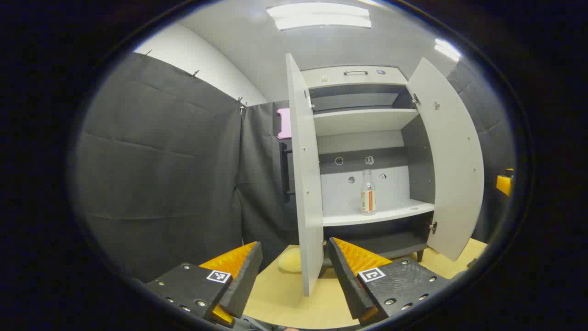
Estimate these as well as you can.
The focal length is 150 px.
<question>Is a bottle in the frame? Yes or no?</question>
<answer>Yes</answer>
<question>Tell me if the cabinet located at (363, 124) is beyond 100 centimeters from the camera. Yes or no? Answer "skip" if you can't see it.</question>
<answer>No</answer>
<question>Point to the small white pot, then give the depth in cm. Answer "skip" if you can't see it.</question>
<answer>skip</answer>
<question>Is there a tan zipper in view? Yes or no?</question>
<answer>No</answer>
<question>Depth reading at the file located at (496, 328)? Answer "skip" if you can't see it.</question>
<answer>skip</answer>
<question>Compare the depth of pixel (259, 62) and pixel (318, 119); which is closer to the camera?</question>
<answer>Of pixel (318, 119) and pixel (259, 62), the one nearer the lens is pixel (318, 119).</answer>
